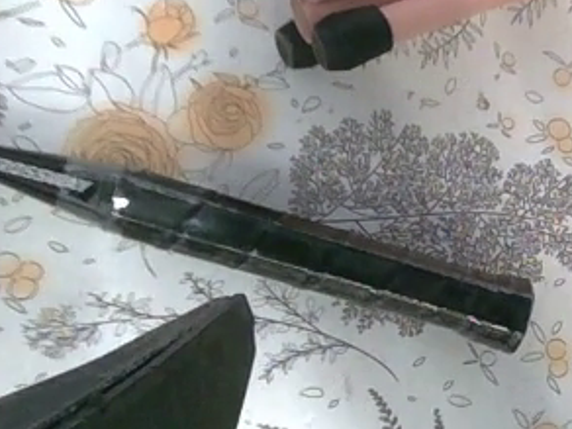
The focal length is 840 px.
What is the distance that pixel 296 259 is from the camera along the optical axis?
31.3cm

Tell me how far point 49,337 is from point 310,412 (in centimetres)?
9.5

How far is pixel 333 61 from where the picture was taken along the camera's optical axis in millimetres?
294

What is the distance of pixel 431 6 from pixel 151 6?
106 mm

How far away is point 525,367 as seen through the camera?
0.341 meters

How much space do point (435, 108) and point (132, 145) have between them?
0.119 m

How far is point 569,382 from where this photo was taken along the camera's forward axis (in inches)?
13.50

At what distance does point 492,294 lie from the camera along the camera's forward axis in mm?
319

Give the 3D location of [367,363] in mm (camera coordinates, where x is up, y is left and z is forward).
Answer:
(-58, -33, 332)

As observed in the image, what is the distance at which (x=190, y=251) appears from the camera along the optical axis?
1.031ft

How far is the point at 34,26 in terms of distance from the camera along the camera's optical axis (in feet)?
1.081

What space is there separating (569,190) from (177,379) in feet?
0.899

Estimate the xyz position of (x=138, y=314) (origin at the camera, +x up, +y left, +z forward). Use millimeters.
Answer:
(-36, 50, 321)

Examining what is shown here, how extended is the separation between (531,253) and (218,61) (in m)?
0.148

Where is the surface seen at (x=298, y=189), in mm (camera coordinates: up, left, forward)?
(10, -7, 337)

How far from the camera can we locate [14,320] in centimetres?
31.6

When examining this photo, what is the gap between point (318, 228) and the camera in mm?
319

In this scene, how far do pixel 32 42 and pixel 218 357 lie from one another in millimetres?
225
